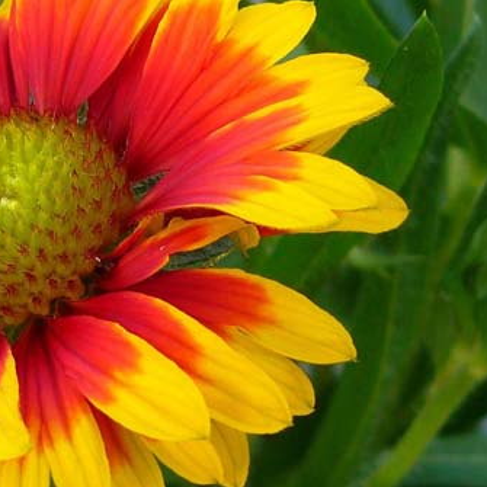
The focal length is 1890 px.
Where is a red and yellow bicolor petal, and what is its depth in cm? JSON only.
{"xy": [263, 188], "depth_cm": 17.8}
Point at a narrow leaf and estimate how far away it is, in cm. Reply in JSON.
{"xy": [374, 153], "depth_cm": 21.1}
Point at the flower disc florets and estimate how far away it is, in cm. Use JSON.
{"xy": [12, 218], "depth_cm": 20.5}
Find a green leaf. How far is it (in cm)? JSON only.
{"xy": [388, 308], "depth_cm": 23.4}
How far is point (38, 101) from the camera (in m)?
0.211
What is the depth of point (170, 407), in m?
0.174
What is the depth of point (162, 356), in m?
0.177
